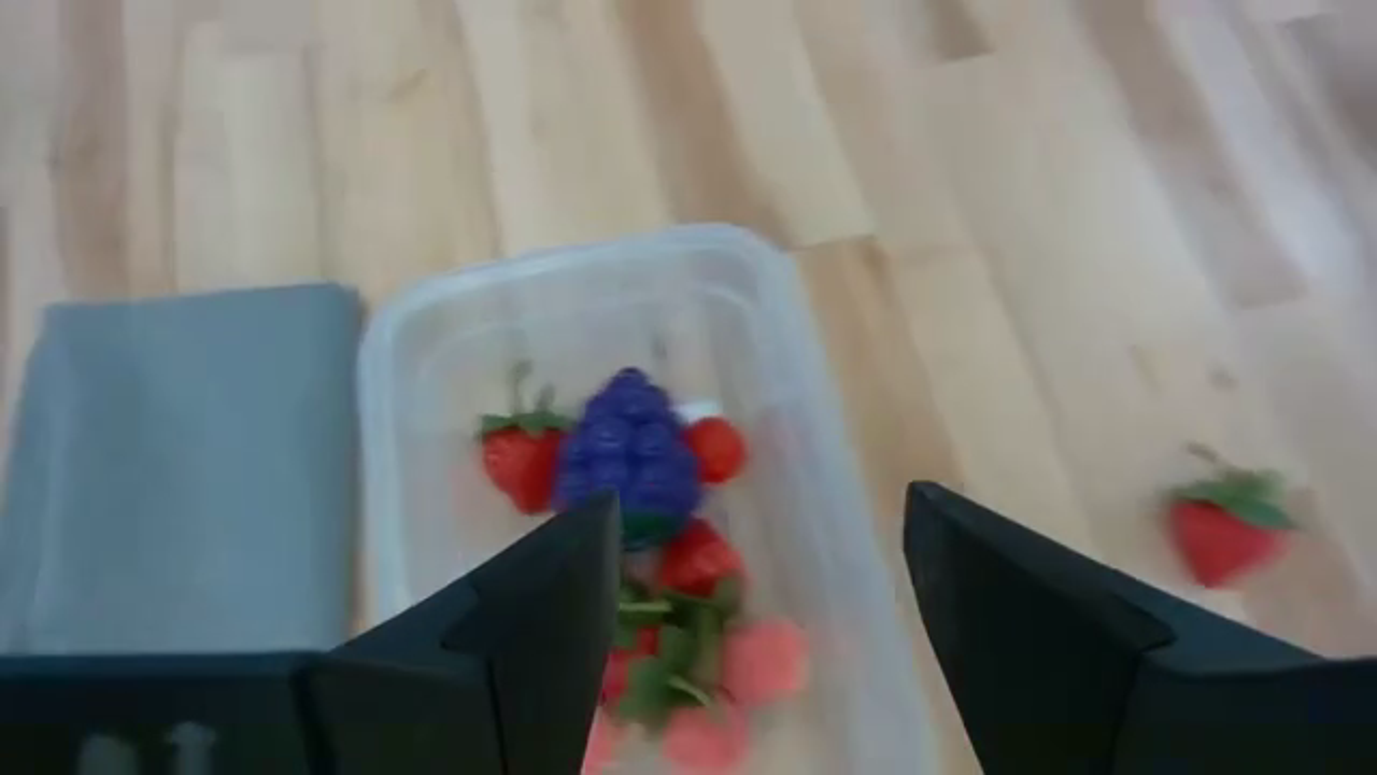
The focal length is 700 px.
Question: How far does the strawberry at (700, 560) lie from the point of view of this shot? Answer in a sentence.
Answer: Seen from the camera, the strawberry at (700, 560) lies at a depth of 8.9 in.

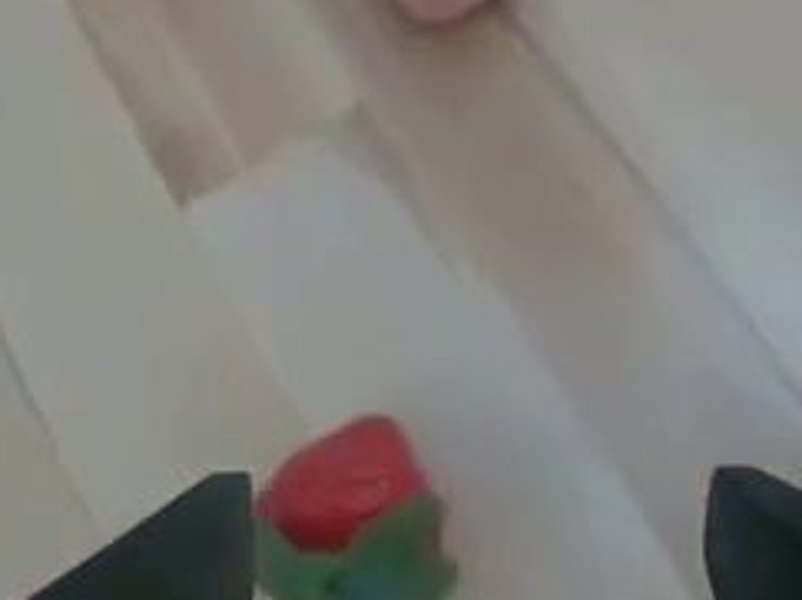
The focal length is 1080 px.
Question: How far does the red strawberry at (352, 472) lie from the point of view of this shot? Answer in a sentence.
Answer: Seen from the camera, the red strawberry at (352, 472) lies at a depth of 6.6 in.

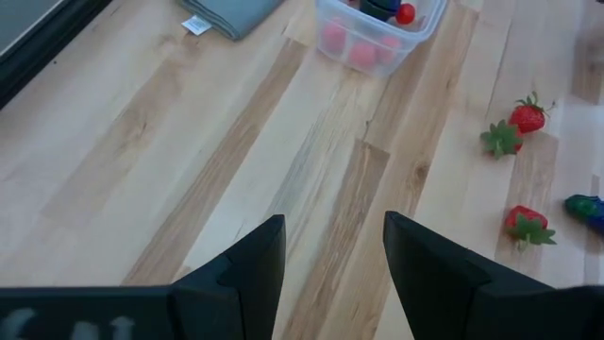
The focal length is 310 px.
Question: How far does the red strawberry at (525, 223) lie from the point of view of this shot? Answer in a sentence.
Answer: Seen from the camera, the red strawberry at (525, 223) lies at a depth of 11.2 in.

